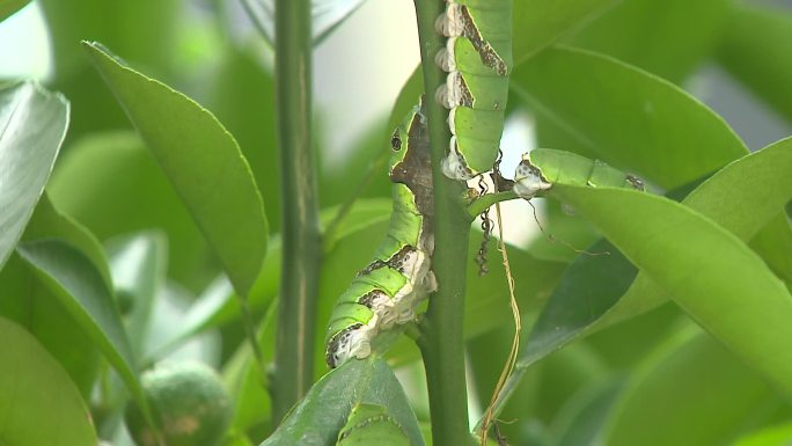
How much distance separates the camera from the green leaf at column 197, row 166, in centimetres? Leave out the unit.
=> 30.7
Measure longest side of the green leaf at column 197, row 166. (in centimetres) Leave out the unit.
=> 5.0
